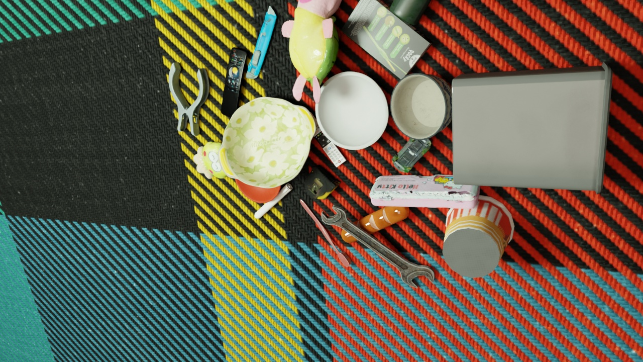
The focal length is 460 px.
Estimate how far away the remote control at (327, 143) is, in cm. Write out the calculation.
Edge pixels: (314, 119), (346, 160)
Actual size parallel to the image plane ≈ 10.9 cm
Apparent size = sqrt((346 - 314)^2 + (160 - 119)^2) = 52 px
Distance from the camera = focal length * actual size / apparent size = 460 * 10.9 / 52 = 96.4 cm
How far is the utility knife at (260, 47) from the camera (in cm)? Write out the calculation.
Edge pixels: (273, 10), (250, 78)
Actual size parallel to the image plane ≈ 15.0 cm
Apparent size = sqrt((273 - 250)^2 + (78 - 10)^2) = 72 px
Distance from the camera = focal length * actual size / apparent size = 460 * 15.0 / 72 = 95.8 cm
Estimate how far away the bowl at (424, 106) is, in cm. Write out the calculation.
Edge pixels: (420, 73), (420, 139)
Actual size parallel to the image plane ≈ 11.6 cm
Apparent size = 139 - 73 = 66 px
Distance from the camera = focal length * actual size / apparent size = 460 * 11.6 / 66 = 80.8 cm
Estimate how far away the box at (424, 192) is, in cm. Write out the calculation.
Edge pixels: (371, 189), (479, 192)
Actual size parallel to the image plane ≈ 20.4 cm
Apparent size = sqrt((479 - 371)^2 + (192 - 189)^2) = 108 px
Distance from the camera = focal length * actual size / apparent size = 460 * 20.4 / 108 = 86.9 cm
